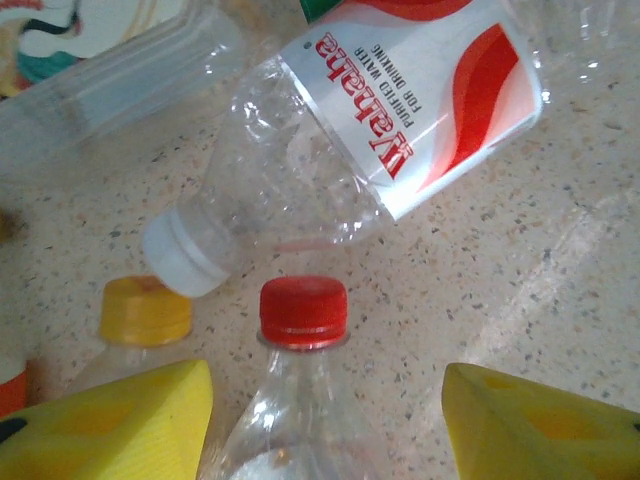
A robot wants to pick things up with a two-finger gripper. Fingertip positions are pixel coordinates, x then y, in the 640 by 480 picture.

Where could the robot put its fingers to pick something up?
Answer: [[263, 366], [364, 228]]

